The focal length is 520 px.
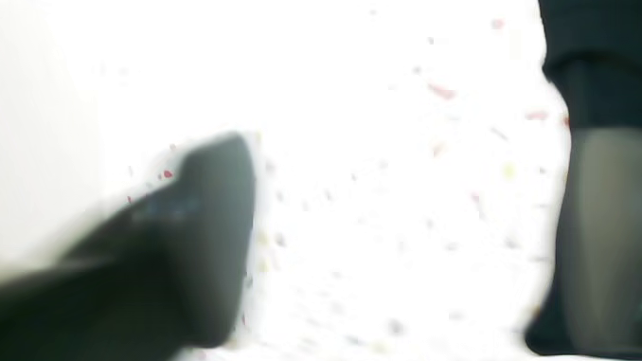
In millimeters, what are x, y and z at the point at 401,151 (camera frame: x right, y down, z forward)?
(44, -16, 275)

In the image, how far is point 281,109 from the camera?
1.080ft

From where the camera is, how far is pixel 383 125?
27.9cm

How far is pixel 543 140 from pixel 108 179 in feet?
1.214

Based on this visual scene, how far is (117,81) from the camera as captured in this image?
0.441m

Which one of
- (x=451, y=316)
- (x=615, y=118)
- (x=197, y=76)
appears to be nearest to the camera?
(x=615, y=118)

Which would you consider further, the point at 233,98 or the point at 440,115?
the point at 233,98

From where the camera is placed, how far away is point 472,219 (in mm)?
254

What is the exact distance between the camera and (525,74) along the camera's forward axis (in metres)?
0.221

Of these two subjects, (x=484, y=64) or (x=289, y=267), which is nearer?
(x=484, y=64)

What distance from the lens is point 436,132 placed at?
258 millimetres

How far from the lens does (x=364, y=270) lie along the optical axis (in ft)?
1.015

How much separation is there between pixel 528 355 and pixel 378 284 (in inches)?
3.78

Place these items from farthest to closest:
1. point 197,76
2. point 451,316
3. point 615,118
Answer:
point 197,76 > point 451,316 > point 615,118

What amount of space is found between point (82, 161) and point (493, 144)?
375 mm

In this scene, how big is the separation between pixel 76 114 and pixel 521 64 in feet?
1.275

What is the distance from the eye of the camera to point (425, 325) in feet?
0.940

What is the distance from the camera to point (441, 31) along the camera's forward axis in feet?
0.805

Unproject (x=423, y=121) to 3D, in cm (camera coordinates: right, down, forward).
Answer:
(5.3, -3.0, 26.2)

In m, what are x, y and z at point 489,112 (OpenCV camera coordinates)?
(0.080, -0.033, 0.236)

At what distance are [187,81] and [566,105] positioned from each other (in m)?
0.264

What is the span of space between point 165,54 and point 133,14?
4.3 cm
